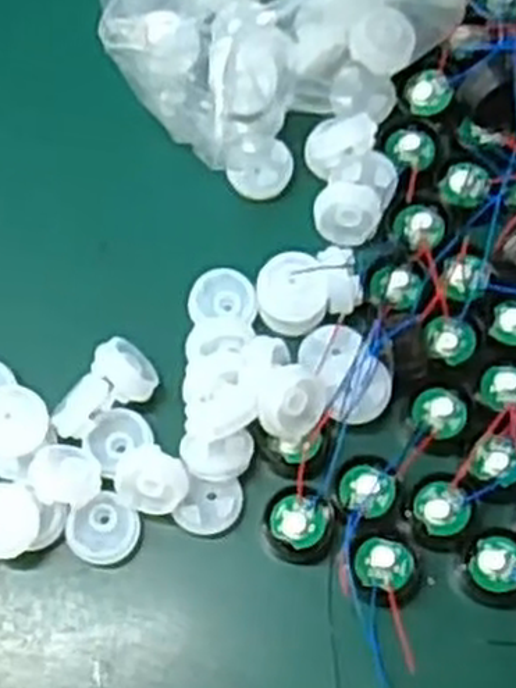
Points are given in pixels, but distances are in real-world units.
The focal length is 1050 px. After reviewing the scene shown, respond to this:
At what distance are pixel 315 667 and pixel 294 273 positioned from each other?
0.382ft

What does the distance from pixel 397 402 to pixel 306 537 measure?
49 millimetres

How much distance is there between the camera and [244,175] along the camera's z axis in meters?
0.347

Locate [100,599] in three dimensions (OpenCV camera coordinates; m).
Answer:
(-0.046, 0.074, 0.298)

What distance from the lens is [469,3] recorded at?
1.203 ft

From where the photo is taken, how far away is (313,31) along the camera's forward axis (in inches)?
13.85

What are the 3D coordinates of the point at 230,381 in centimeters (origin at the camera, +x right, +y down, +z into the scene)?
(-0.8, 1.1, 30.7)

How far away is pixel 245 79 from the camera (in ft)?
1.111

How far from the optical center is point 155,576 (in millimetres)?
301

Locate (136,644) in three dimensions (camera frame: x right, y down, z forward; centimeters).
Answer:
(-3.5, 8.6, 29.3)

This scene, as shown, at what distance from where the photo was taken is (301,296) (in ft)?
1.055

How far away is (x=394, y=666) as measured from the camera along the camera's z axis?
28.8 centimetres

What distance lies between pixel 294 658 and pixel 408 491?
5.8cm

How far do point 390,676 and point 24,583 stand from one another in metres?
0.109

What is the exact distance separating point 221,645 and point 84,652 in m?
0.039

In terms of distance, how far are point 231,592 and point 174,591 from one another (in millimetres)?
17

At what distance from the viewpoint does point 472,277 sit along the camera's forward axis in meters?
0.327

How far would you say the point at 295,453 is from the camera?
12.20 inches
